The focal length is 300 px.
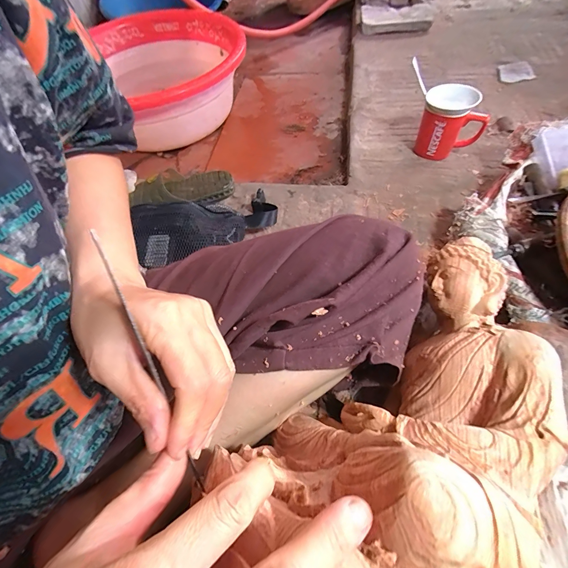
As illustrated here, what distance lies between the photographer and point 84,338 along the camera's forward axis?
0.565 feet

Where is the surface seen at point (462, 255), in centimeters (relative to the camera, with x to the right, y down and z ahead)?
(17.0, -2.7, 29.0)

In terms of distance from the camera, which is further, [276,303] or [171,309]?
[276,303]

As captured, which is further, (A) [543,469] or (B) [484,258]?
(B) [484,258]

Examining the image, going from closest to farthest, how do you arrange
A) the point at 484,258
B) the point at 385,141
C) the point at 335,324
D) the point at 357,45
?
the point at 335,324
the point at 484,258
the point at 385,141
the point at 357,45

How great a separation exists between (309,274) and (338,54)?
42.70 inches

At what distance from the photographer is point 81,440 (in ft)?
0.749

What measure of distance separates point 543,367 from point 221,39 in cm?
101.2

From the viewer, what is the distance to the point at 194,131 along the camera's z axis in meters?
0.736

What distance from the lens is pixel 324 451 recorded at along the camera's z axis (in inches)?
8.62

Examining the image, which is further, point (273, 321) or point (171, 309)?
point (273, 321)

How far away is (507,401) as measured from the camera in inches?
8.13

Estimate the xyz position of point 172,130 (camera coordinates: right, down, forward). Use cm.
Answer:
(-26.9, -37.2, 73.8)

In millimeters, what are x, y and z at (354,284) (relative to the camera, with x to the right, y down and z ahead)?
(53, 1, 227)

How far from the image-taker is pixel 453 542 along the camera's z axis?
11.3cm

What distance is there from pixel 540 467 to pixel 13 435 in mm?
315

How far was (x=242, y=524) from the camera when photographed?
0.390ft

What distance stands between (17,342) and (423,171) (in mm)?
656

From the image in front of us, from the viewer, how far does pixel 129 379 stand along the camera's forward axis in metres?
0.162

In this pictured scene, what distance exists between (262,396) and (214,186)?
44.9 cm

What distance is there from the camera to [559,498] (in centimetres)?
22.3

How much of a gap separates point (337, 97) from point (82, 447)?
949 mm

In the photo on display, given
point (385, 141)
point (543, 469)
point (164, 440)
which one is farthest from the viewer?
point (385, 141)
